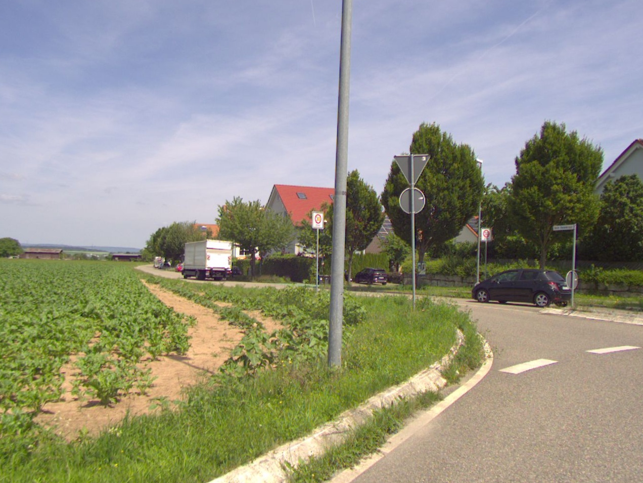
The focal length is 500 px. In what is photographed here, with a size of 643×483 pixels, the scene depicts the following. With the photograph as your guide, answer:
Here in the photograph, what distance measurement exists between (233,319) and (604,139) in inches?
793

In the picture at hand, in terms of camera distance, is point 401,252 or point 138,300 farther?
point 401,252

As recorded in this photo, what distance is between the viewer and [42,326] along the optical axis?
10116 mm

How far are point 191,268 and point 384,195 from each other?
24540 mm

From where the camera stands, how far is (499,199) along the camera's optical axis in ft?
113

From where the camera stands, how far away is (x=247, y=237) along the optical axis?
46.4 meters

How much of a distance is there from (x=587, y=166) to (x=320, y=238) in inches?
1059

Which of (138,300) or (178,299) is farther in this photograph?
(178,299)

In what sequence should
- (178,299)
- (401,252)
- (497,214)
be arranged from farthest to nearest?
(401,252) → (497,214) → (178,299)

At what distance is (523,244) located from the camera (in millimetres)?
34099

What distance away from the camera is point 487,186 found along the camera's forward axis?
3530cm

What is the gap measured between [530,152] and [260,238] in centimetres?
2494

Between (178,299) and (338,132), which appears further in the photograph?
(178,299)

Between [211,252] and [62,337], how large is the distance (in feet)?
117

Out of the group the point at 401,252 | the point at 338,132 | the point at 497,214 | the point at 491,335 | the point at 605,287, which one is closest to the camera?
the point at 338,132

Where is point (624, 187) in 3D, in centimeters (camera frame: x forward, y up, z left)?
(2899, 278, -1619)

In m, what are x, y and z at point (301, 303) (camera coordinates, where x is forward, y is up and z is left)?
(18.17, -2.14, 0.78)

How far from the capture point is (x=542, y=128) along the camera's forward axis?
86.7 ft

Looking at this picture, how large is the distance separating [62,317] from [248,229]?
33.6m

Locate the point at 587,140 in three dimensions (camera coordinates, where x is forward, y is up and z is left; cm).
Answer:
(2540, 461, -1256)

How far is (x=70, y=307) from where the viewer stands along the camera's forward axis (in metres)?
15.2

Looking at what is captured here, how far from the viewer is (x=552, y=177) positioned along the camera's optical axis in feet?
81.5

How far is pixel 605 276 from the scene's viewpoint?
1134 inches
